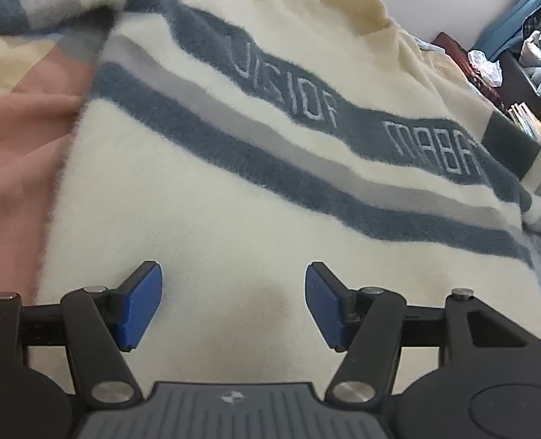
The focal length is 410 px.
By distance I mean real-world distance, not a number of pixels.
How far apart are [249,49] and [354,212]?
0.161 metres

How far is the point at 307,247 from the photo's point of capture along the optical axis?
235mm

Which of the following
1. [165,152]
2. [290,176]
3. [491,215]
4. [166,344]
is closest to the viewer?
[166,344]

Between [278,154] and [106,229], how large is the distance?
0.448 ft

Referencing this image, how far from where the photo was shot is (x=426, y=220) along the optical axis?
323 millimetres

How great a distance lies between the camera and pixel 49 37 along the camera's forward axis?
0.700 feet

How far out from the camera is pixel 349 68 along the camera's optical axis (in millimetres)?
431

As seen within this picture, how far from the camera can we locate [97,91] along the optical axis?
188 millimetres

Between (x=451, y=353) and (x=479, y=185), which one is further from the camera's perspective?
(x=479, y=185)

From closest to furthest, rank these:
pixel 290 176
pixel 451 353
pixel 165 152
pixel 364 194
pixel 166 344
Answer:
pixel 451 353
pixel 166 344
pixel 165 152
pixel 290 176
pixel 364 194

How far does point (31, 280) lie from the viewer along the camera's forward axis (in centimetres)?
14.2

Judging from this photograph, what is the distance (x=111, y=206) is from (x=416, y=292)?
0.202 m

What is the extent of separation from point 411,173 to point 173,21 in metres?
0.243

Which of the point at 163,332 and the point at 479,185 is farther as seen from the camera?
the point at 479,185

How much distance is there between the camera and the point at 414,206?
33.0 cm

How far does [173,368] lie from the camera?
15.4 cm

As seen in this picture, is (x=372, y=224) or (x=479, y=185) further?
(x=479, y=185)

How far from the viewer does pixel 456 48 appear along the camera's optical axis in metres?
2.053

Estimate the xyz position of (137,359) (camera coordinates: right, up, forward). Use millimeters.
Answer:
(-50, -56, 148)

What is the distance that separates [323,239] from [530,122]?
5.939 feet

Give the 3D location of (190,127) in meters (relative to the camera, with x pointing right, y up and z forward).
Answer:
(-0.045, 0.051, 0.223)

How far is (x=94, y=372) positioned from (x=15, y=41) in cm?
22.1

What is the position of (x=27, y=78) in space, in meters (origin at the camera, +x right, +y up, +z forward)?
(-0.133, 0.075, 0.188)
